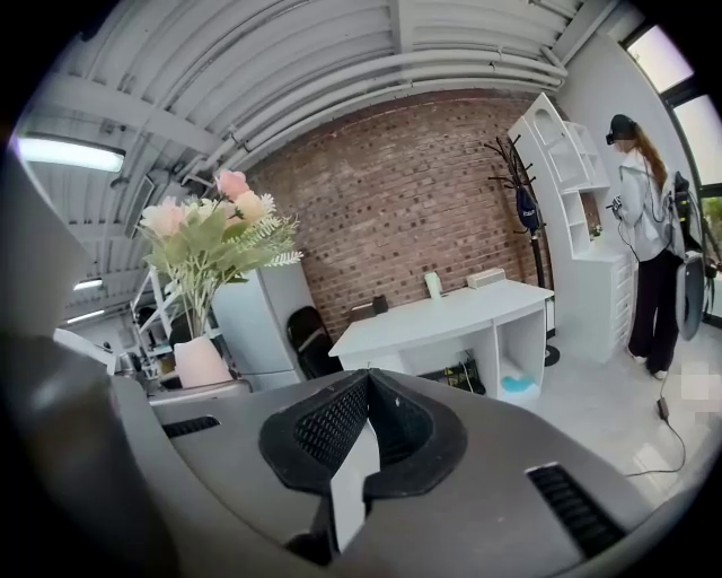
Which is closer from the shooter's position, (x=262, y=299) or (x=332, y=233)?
(x=262, y=299)

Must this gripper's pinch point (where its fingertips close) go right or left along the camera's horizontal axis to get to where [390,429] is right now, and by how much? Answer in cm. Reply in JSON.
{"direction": "right", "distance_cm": 2.1}

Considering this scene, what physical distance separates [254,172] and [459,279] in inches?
86.23

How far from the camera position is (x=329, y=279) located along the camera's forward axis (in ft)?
4.64

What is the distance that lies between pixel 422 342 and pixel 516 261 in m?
1.15

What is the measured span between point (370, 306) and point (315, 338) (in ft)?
1.52

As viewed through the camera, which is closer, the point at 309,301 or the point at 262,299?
the point at 262,299

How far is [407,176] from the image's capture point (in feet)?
3.88

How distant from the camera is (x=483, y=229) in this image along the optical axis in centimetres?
115.2

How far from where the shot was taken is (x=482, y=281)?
3.447 ft

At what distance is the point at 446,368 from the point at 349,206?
61.82 inches

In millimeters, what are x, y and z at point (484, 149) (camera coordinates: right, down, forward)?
(997, -1158, 1025)

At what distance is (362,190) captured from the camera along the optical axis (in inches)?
49.36

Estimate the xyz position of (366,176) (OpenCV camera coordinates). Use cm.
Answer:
(0.2, -88.9, 123.2)

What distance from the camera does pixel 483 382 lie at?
992 millimetres

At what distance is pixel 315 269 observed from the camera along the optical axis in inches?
55.96

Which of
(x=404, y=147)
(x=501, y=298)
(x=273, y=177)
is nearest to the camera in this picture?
(x=501, y=298)

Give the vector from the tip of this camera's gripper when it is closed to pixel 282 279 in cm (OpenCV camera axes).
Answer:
(-54.5, -10.6, 96.0)

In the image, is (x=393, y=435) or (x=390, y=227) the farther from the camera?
(x=390, y=227)

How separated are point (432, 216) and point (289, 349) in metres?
1.35

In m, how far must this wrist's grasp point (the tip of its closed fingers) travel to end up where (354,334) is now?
0.99

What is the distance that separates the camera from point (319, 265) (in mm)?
1409

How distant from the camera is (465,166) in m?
1.09

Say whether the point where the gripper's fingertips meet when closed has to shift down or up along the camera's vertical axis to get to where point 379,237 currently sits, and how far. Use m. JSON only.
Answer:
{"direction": "up", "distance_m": 0.440}

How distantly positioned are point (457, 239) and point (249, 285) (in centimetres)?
144.6

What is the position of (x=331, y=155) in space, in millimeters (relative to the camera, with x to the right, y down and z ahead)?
(-299, -1138, 1241)

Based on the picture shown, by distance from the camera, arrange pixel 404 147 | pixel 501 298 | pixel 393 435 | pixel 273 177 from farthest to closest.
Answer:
pixel 273 177 → pixel 404 147 → pixel 501 298 → pixel 393 435
